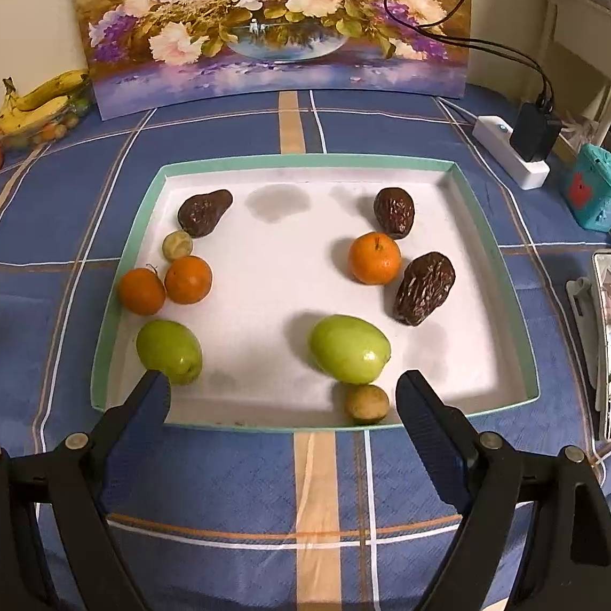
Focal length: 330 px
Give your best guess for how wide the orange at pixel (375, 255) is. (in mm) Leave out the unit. 38
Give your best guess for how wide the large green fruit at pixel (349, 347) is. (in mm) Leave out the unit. 48
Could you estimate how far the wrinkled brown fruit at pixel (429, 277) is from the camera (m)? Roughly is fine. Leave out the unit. 0.21
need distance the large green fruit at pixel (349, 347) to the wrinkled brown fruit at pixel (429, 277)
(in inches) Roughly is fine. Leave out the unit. 3
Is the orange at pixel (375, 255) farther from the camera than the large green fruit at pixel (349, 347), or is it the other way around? orange
